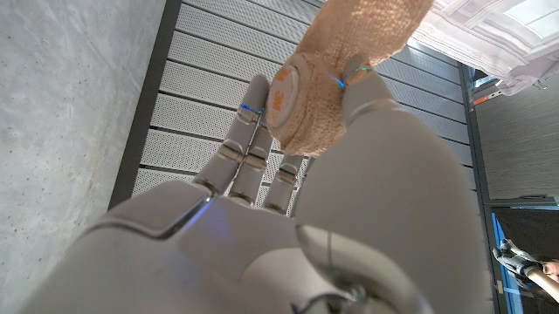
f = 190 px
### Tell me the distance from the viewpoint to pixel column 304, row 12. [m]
1.519m

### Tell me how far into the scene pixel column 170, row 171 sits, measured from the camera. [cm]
103.6cm

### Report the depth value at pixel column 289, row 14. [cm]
147.0cm

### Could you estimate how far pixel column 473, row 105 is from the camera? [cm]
190.3cm

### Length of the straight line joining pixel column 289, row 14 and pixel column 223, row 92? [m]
0.813m

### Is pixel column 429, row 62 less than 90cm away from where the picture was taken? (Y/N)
N

